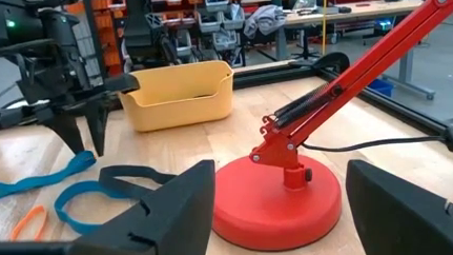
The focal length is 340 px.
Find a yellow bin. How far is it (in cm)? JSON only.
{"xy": [155, 109], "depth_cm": 56.7}
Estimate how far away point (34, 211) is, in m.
0.401
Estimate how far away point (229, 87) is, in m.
0.594
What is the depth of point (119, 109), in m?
0.716
